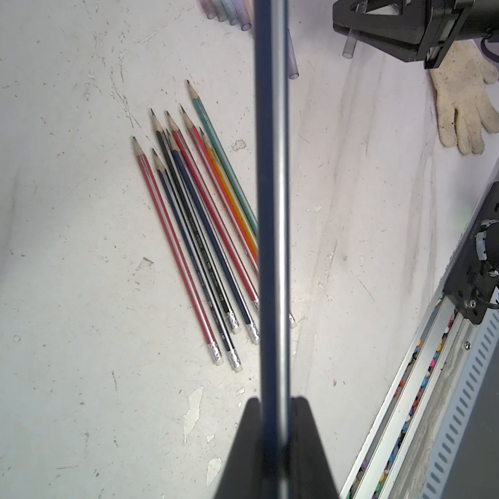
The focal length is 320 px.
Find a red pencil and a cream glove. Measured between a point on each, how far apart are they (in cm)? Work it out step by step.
Red pencil: pixel (139, 152), depth ≈ 25.3 cm
Cream glove: pixel (467, 111), depth ≈ 44.5 cm
Difference across the image ≈ 39.0 cm
Depth difference = 44.5 - 25.3 = 19.2 cm
Total distance = √(difference across the image² + depth difference²) = √(39.0² + 19.2²) = 43.5 cm
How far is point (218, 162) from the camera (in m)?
0.279
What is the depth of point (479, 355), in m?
0.415
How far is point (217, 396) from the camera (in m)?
0.262
